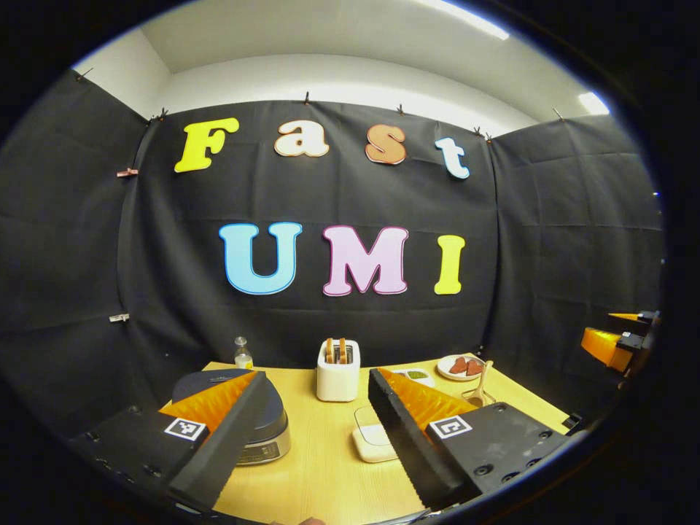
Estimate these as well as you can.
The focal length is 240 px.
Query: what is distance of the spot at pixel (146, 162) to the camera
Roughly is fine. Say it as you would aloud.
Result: seventy-one centimetres
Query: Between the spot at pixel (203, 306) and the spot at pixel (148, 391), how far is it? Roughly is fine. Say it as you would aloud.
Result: sixty centimetres
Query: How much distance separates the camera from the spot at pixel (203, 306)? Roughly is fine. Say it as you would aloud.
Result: seventy-eight centimetres
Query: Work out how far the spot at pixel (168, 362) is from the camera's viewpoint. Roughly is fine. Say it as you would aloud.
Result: seventy-two centimetres
